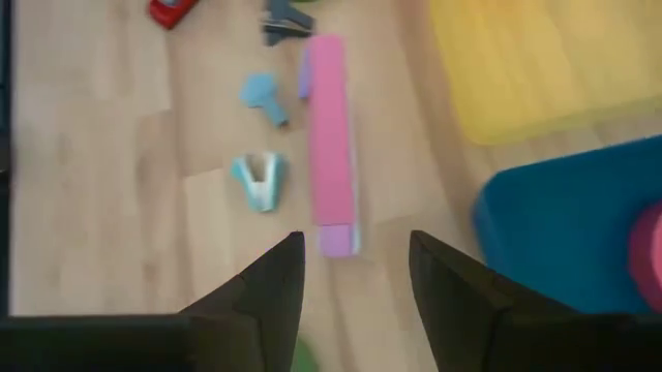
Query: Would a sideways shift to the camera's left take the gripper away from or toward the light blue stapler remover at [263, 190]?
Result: toward
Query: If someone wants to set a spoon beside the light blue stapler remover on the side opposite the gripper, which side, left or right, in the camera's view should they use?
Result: left
